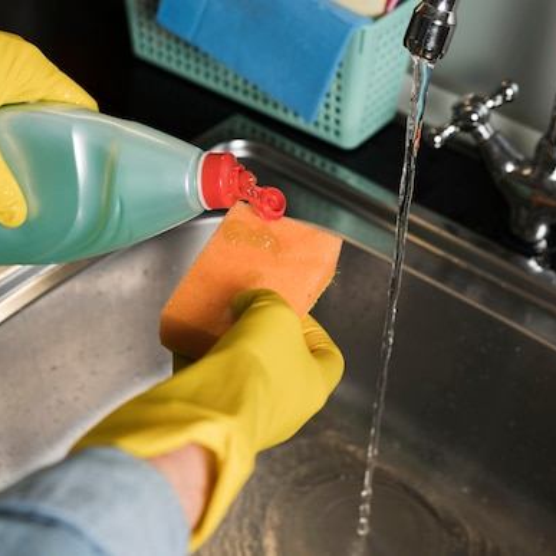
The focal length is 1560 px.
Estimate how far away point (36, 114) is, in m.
0.870
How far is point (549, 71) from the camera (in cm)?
108.8
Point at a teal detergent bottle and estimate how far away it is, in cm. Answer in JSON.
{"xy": [51, 171], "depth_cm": 87.1}
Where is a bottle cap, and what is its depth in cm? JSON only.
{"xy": [237, 187], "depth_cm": 81.5}
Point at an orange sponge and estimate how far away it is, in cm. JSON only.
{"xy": [246, 270], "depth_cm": 86.6}
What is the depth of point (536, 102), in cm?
110.6
